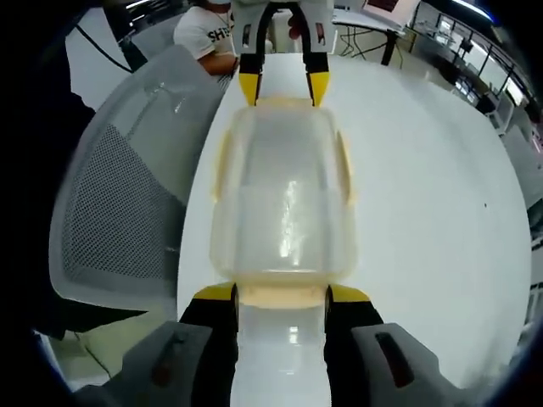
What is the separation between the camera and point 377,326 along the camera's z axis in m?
0.056

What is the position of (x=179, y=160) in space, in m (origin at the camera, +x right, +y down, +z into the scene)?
(-0.173, -0.080, 0.272)

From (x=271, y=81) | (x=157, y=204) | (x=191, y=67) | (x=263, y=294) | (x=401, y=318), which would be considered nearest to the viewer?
(x=263, y=294)

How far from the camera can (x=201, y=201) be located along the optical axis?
23.6 centimetres

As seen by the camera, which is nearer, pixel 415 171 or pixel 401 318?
pixel 401 318

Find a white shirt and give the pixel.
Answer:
(204, 34)

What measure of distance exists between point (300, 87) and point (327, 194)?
0.866ft

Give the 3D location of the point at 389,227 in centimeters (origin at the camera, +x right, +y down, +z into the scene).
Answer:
(14.5, 2.8, 20.3)

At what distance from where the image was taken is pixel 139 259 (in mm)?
175

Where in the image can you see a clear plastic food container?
[284,203]

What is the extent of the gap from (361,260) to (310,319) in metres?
0.091

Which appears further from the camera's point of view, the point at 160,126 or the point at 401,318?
the point at 160,126

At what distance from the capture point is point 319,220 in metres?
0.186

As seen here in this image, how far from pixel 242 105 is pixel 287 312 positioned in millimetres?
350

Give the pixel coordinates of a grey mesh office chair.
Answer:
[127, 212]

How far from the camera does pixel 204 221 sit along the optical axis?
0.225 m

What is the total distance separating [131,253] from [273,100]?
0.253 metres

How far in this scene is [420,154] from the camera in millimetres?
241

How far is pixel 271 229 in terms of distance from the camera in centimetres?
18.3

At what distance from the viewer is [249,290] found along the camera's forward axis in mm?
113

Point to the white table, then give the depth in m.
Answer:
[424,212], 0.205 m
